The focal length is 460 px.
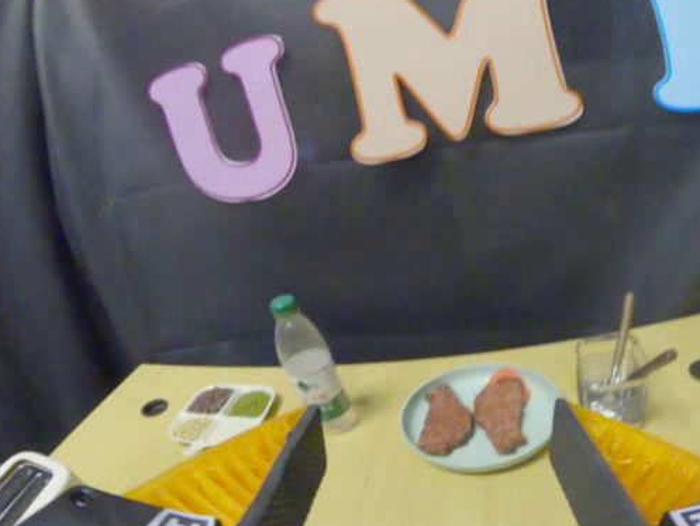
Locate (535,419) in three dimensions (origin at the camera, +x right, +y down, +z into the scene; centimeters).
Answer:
(22.0, 22.8, 51.1)

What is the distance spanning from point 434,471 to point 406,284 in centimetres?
37.4

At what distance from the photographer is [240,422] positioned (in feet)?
2.124

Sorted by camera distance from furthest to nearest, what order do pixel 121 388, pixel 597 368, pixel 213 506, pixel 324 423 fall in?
1. pixel 121 388
2. pixel 324 423
3. pixel 597 368
4. pixel 213 506

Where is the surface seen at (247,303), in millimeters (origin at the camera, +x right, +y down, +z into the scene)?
(-201, 91, 878)

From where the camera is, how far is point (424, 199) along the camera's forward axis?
0.704 m

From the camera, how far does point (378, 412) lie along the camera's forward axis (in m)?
0.635

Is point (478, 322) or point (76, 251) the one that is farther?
point (76, 251)

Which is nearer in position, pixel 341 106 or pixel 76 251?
pixel 341 106

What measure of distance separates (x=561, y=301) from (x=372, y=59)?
1.778ft

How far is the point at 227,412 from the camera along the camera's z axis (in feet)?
2.224

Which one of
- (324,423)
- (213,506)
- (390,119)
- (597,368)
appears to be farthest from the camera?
(390,119)

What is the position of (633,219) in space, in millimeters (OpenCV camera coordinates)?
(439, -75, 622)

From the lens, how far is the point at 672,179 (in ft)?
1.888

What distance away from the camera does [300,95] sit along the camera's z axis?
68.6 centimetres

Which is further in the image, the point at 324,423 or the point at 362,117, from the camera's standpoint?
the point at 362,117

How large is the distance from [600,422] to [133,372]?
99.5cm

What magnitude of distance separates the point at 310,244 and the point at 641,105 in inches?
23.45

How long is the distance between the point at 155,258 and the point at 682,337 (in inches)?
38.54

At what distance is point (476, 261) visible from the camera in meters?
0.724

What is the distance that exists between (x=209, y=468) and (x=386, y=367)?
0.663 meters

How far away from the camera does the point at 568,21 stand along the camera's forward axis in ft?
1.724

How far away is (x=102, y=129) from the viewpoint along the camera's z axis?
2.676 ft
